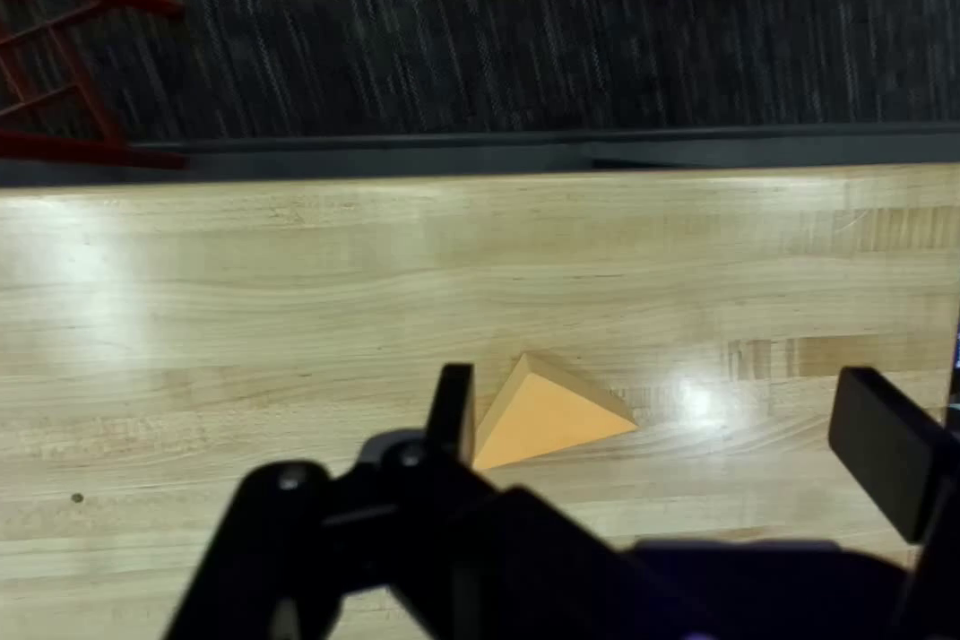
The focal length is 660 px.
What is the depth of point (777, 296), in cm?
40.9
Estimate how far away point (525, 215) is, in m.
0.386
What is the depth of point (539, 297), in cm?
39.8
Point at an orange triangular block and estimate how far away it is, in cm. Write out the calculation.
Position in the image: (552, 412)
Edges: (530, 356), (555, 450)
Apparent size = sqrt((555 - 530)^2 + (450 - 356)^2) = 97 px
Actual size ≈ 5.6 cm
Depth = focal length * actual size / apparent size = 660 * 5.6 / 97 = 38.1 cm
